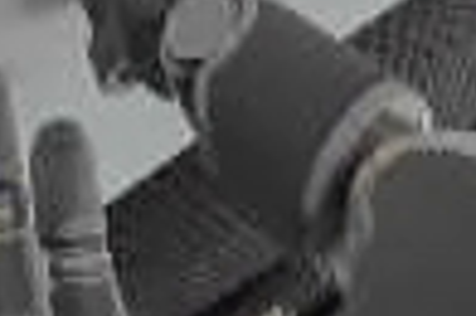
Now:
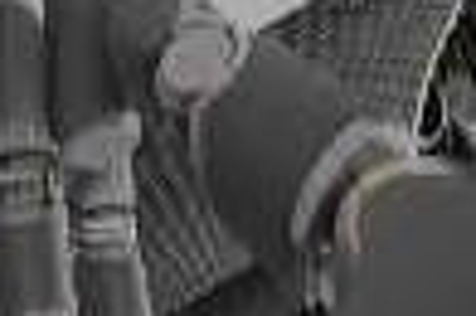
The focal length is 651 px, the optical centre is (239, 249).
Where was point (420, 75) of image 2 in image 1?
out of view
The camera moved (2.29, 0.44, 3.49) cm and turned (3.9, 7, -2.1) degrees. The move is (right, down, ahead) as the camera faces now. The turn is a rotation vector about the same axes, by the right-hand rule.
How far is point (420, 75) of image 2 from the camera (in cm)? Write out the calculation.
Match in image 1: out of view, so can't triangulate
Estimated depth ≈ 40.5 cm
